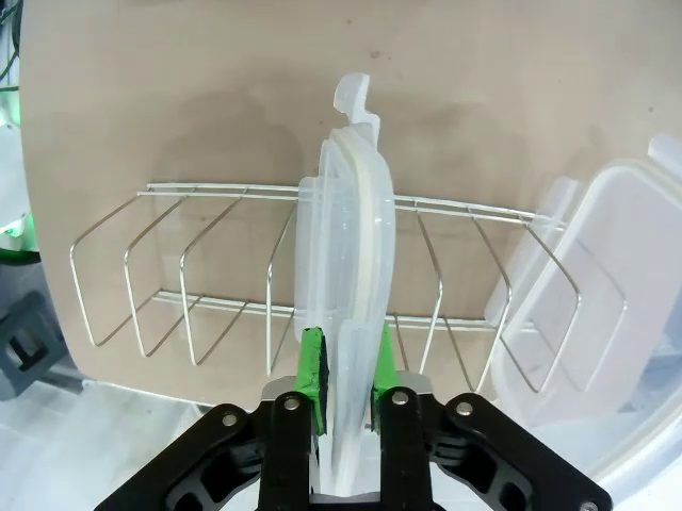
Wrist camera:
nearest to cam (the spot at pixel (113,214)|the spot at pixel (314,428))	the spot at pixel (314,428)
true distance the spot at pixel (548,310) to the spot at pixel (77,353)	43.5 cm
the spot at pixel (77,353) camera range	33.8 cm
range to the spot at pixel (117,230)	27.3 cm
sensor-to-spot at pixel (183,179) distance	25.3 cm
